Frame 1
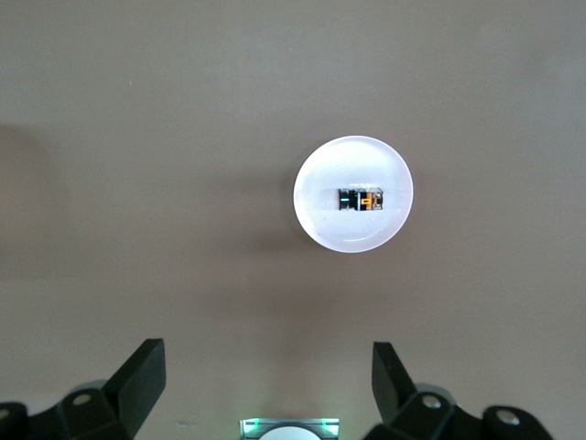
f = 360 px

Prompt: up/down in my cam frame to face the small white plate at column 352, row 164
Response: up

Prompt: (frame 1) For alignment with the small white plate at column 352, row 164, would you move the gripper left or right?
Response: right

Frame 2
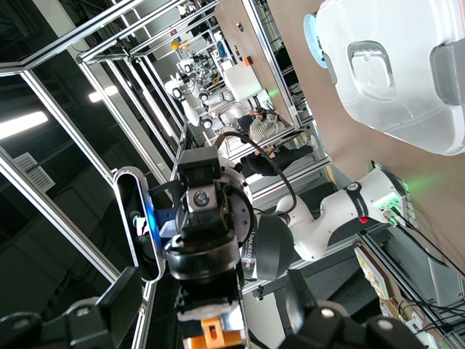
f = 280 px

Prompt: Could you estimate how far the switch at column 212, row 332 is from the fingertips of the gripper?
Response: approx. 4.4 centimetres

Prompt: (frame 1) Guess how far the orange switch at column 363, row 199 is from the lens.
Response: approx. 53.2 centimetres

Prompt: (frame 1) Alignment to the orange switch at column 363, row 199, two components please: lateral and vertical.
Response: right by 11.6 centimetres / up by 5.0 centimetres

